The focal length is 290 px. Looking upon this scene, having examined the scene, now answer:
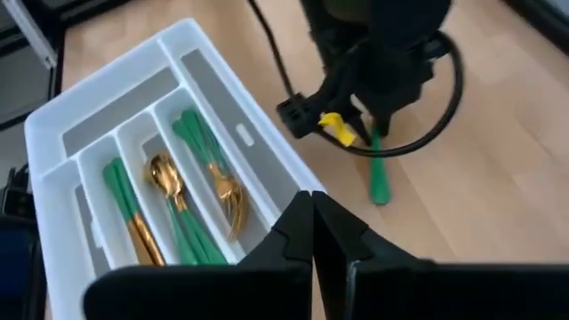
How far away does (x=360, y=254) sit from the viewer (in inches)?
2.48

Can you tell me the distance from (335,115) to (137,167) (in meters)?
0.267

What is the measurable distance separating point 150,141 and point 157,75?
5.35 inches

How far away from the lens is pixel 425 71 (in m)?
0.234

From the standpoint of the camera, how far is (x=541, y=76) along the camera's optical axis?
353 millimetres

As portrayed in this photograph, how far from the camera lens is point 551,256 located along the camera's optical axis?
27.2 centimetres

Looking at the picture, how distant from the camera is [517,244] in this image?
11.12 inches

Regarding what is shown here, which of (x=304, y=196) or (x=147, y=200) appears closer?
(x=304, y=196)

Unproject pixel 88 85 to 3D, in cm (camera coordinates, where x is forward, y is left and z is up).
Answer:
(45.5, 30.9, 11.7)

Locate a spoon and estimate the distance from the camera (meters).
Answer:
[164, 179], 0.352 meters

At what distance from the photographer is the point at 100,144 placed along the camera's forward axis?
39.7 cm

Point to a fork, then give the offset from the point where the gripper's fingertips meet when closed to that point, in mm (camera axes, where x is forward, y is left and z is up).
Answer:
(227, 200), offset (236, 78, -29)

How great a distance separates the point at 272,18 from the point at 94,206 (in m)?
0.401

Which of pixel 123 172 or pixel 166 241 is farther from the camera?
pixel 123 172

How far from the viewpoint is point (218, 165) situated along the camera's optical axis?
0.373 meters

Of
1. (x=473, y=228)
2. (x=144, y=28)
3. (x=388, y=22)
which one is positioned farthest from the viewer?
(x=144, y=28)

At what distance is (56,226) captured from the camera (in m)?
0.366

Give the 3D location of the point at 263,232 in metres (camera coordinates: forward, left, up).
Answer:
(0.337, 0.024, -0.083)

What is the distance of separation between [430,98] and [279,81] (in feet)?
0.688
